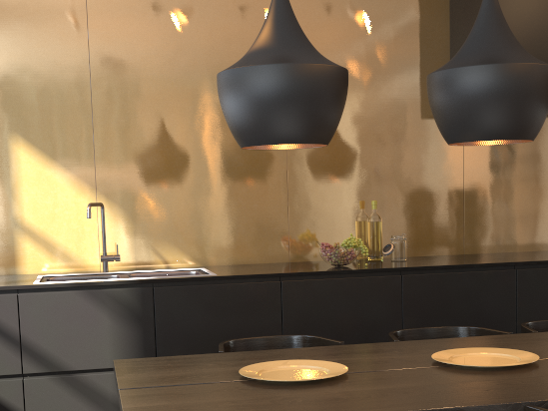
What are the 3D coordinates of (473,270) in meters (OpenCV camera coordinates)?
(1.03, 0.34, 4.58)

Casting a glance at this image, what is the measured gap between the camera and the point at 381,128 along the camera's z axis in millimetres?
5186

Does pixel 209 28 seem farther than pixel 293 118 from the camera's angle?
Yes

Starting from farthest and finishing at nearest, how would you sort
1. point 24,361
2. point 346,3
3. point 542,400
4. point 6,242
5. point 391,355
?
1. point 346,3
2. point 6,242
3. point 24,361
4. point 391,355
5. point 542,400

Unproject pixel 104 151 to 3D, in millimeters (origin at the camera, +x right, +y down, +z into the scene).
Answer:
(-925, -293, 4857)

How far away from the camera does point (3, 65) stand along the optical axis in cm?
475

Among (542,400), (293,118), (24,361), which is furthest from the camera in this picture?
(24,361)

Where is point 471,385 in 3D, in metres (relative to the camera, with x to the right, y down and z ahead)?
(0.59, 0.53, 2.59)

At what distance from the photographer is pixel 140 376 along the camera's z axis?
287 cm

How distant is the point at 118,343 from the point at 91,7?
1.85m

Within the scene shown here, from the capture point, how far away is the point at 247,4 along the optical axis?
5.02 m

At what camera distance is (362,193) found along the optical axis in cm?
516

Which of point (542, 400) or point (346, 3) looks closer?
point (542, 400)

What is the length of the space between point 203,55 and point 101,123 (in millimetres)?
675

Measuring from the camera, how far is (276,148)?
296cm

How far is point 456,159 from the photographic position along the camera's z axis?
5.28 metres

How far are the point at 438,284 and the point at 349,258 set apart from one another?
0.47m

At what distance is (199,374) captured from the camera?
2881mm

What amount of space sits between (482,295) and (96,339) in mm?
1979

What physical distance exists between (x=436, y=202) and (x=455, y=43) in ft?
2.98

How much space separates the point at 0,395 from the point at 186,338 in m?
0.91

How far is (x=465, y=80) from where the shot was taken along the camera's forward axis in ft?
9.18

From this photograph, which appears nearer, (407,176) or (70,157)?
(70,157)
